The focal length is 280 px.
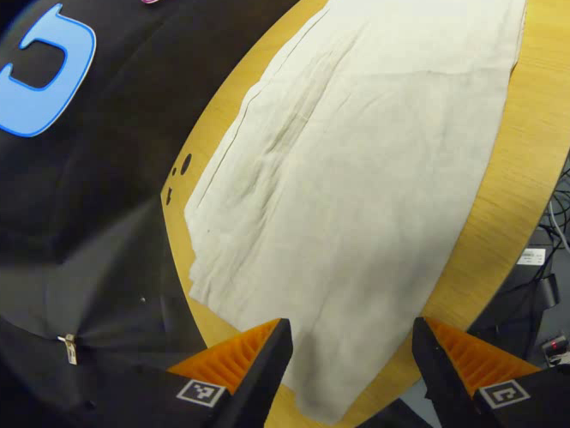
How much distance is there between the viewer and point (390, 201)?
17.6 cm

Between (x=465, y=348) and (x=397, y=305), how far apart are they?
6.6 cm

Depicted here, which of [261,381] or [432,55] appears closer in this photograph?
[261,381]

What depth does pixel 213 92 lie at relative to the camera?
666 mm

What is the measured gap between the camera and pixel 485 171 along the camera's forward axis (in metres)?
0.128

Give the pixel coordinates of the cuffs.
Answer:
[315,374]

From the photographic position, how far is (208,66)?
1.955 ft

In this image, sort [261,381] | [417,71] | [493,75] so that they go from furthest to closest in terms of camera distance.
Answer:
[417,71]
[493,75]
[261,381]

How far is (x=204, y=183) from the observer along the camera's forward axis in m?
0.472

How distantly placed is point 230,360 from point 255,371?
0.049 ft

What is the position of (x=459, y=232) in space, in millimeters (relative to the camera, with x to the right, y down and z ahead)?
(99, 13, 135)

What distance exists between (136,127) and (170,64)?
190 millimetres

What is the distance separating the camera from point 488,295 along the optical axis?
11.1 cm

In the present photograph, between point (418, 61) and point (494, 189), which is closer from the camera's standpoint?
point (494, 189)

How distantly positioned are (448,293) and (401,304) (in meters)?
0.032

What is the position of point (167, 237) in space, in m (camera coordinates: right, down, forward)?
(-0.348, 0.076, 0.751)

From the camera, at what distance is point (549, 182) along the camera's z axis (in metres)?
0.095

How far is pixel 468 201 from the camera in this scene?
13.4cm
